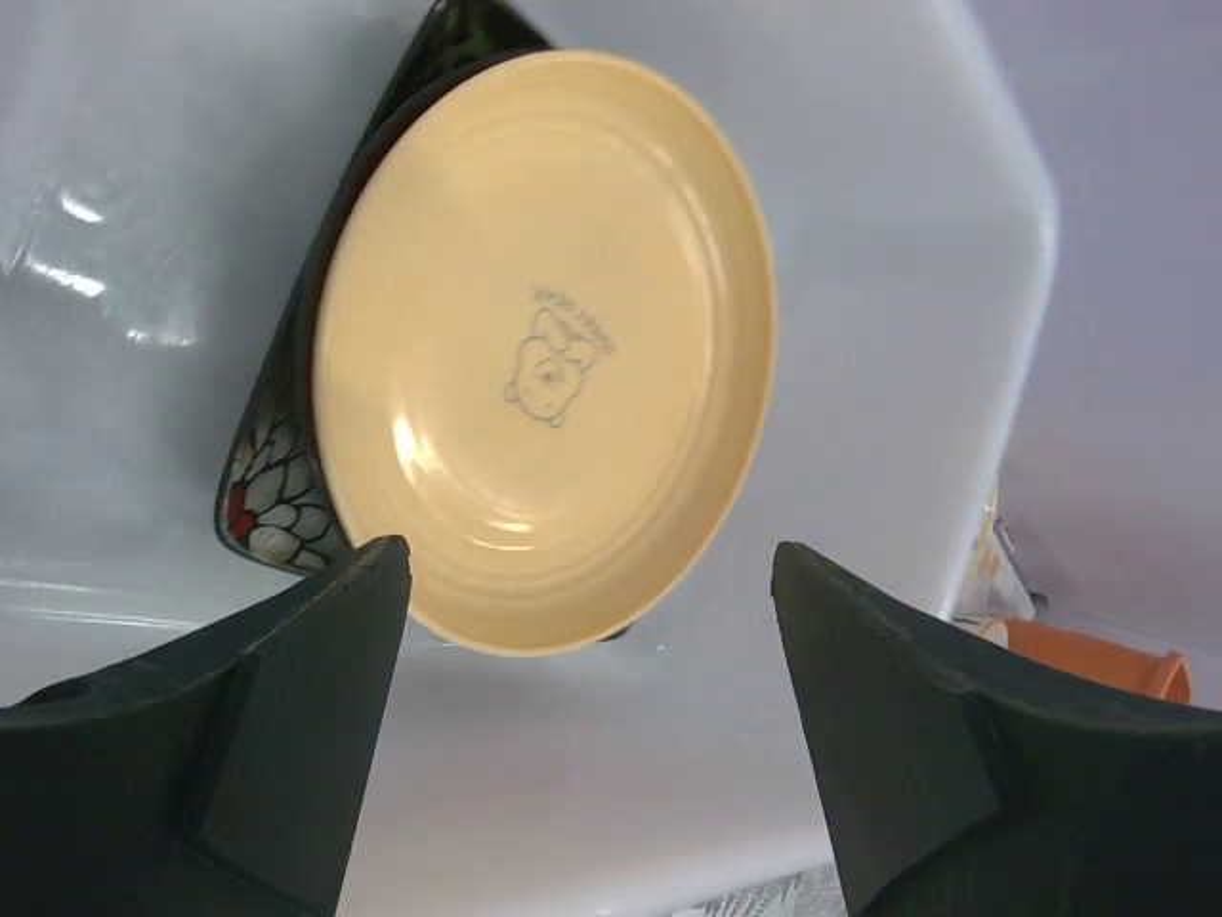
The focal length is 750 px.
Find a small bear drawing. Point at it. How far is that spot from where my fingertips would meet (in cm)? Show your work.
Where the fingertips would meet: pixel (589, 556), depth ≈ 14.9 cm
Small bear drawing: pixel (554, 358), depth ≈ 26.9 cm
Forward = object depth − fingertip depth = 26.9 − 14.9 = 12.0 cm
Right of the fingertips ≈ -1.3 cm
Down from the fingertips ≈ -5.6 cm
Straight-line distance = √(forward² + right² + down²) = √(12.0² + (-1.3)² + (-5.6)²) = 13.3 cm
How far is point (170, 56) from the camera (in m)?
0.195
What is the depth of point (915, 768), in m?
0.085
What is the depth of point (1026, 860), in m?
0.065
